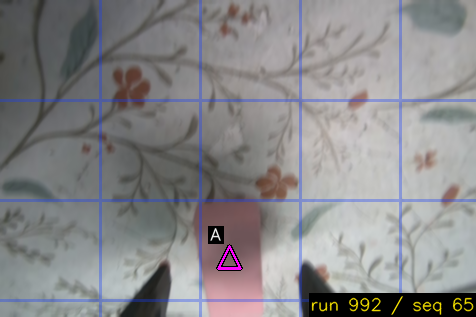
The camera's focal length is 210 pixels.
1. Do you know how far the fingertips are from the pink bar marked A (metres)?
roughly 0.008 m
